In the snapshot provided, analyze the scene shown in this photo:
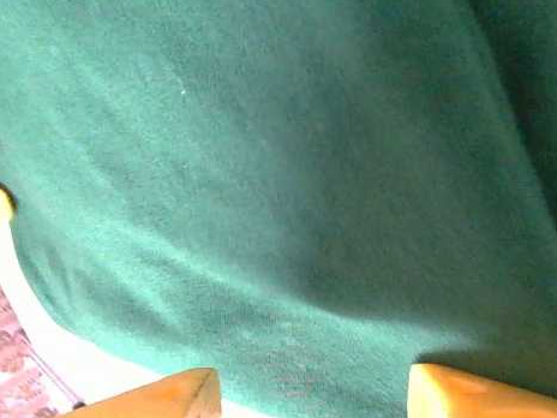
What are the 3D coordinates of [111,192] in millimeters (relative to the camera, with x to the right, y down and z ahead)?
(-51, -5, 146)

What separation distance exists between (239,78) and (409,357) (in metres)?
0.063

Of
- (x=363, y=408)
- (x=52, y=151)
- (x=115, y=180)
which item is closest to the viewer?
(x=363, y=408)

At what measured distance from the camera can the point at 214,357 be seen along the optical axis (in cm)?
14.4

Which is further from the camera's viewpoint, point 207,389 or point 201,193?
point 201,193

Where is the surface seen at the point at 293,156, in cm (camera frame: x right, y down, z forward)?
(0.3, -1.0, 8.8)

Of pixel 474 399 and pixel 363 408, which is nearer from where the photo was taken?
pixel 474 399

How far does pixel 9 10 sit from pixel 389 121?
127 millimetres

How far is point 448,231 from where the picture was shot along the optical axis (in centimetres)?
7.3

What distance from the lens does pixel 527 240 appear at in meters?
0.066

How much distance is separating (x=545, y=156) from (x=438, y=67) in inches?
0.75

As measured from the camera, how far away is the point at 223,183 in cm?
10.5

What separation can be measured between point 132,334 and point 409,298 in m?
0.137

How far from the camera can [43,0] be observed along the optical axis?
0.410ft

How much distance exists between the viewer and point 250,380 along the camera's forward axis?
135 mm

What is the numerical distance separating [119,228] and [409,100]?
0.113m

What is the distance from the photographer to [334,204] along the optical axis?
0.286 feet

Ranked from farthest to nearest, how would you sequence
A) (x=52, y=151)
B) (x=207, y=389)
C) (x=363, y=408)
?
1. (x=52, y=151)
2. (x=363, y=408)
3. (x=207, y=389)

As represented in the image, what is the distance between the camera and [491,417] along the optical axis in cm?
6.8

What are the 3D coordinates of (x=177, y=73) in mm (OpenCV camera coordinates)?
(-21, -28, 100)

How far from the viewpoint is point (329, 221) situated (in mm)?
89

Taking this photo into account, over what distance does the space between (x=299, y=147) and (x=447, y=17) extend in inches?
1.37

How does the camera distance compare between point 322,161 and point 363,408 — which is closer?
point 322,161
